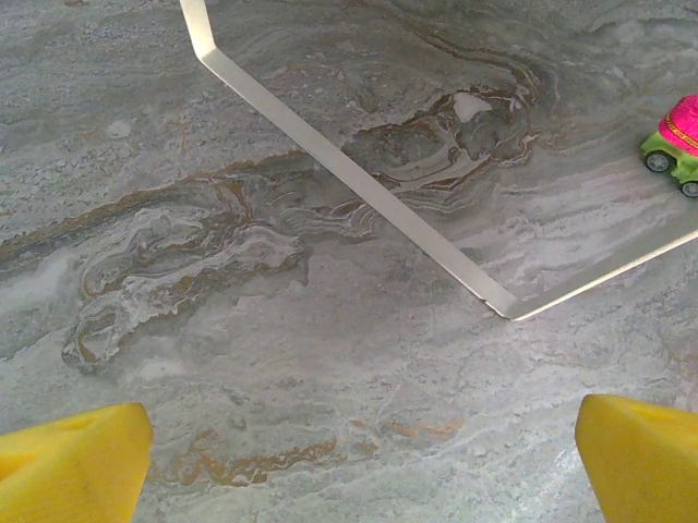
Query: depth check: the spot at pixel (364, 213) beyond the spot at pixel (172, 434)?
A. Yes B. No
Result: A
Query: Does the camera see the spot at pixel (450, 267) at a greater distance than the spot at pixel (677, 495)?
A. Yes B. No
Result: A
Query: The spot at pixel (172, 434) is how far from the spot at pixel (450, 267)?
A. 13.8cm B. 30.0cm C. 2.9cm D. 6.3cm
Result: A
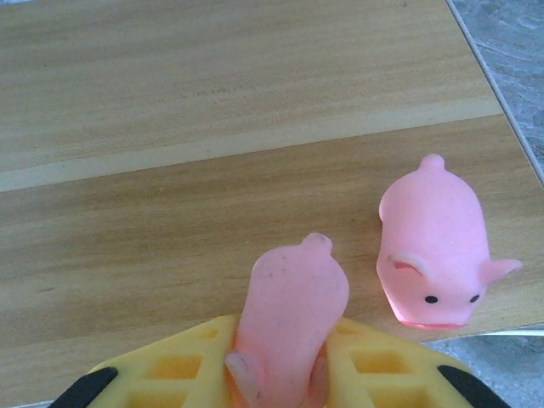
Query: depth check: the spot at pixel (515, 98) beyond the spot at pixel (59, 294)?
A. Yes B. No
Result: A
Query: Does the camera see the spot at pixel (93, 121) at a greater distance than the spot at pixel (74, 338)?
A. No B. Yes
Result: B
Query: The spot at pixel (93, 121) is how far from the spot at pixel (59, 294)?
A. 11.6cm B. 7.4cm
Result: B
